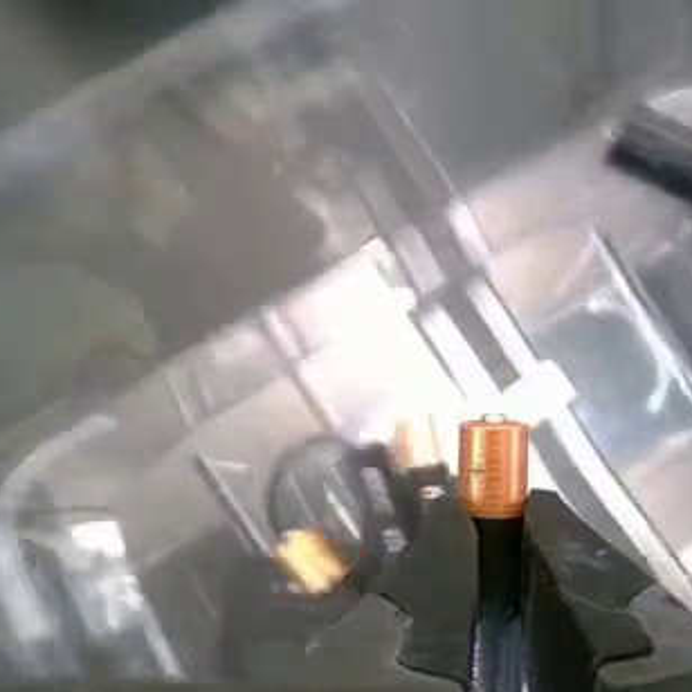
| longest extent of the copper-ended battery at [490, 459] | 0.5 inches |
